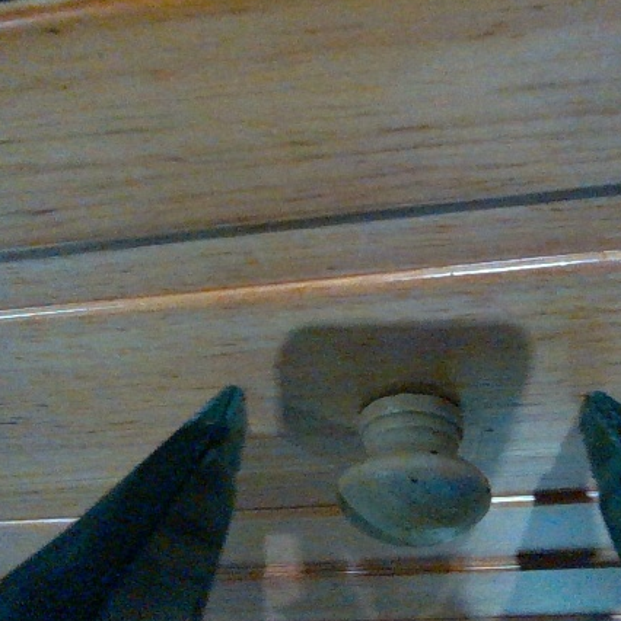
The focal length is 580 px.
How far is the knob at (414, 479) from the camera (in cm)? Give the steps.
True size ≈ 2.4 cm
Edge pixels: (414, 394), (414, 545)
Apparent size = 545 - 394 = 151 px
Distance = focal length · true size / apparent size = 580 · 2.4 / 151 = 9.2 cm
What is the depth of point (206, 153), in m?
0.07
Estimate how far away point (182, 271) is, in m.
0.09
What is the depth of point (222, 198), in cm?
7.7
